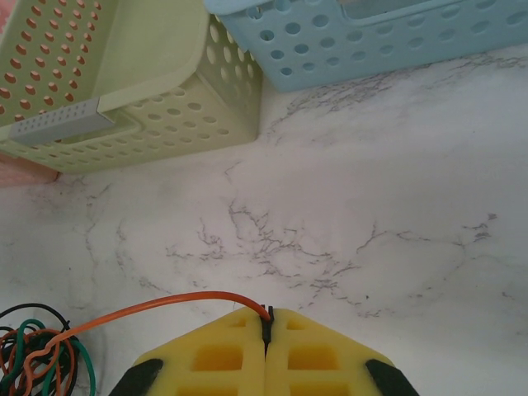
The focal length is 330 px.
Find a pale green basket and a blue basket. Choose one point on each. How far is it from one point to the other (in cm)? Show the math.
Pale green basket: at (96, 76), depth ≈ 33.4 cm
Blue basket: at (307, 43), depth ≈ 17.6 cm
Offset across the image ≈ 20.2 cm
Depth offset = 33.4 - 17.6 = 15.8 cm
Distance = sqrt(offset across the image^2 + depth offset^2) = sqrt(20.2^2 + 15.8^2) = 25.6 cm
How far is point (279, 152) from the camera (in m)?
0.216
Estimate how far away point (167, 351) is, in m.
0.067
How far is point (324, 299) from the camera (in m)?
0.172
